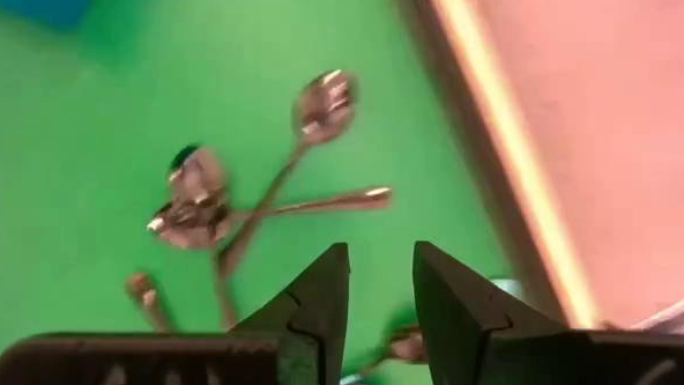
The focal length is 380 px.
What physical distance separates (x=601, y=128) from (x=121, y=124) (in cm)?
36.8

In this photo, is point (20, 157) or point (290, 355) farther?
point (20, 157)

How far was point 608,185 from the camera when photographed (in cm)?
29.6

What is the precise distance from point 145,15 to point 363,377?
321 millimetres

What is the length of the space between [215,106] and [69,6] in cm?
11.1

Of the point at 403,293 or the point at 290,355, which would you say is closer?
the point at 290,355

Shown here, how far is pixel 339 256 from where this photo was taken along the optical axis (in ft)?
0.309

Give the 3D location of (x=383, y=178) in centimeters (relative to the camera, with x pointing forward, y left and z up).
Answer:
(28.8, -3.1, 1.1)

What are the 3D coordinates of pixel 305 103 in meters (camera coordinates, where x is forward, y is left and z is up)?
(0.280, 0.027, 0.067)

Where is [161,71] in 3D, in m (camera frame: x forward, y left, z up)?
(0.274, 0.134, 0.090)

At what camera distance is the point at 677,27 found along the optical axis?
0.292 m

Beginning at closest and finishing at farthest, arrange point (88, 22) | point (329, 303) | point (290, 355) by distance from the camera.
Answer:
point (290, 355) → point (329, 303) → point (88, 22)

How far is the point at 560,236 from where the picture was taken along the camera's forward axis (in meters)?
0.291

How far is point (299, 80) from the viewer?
280 millimetres

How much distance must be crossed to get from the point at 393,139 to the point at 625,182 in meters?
0.189

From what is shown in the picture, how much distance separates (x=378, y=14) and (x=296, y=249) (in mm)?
187

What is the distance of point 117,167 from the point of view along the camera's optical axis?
10.90 inches

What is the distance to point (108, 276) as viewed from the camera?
281 millimetres

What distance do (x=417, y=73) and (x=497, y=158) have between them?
0.089 meters

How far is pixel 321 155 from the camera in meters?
0.284

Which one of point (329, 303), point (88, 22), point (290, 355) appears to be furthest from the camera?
point (88, 22)

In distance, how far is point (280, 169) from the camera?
283mm

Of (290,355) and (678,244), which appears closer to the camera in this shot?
(290,355)
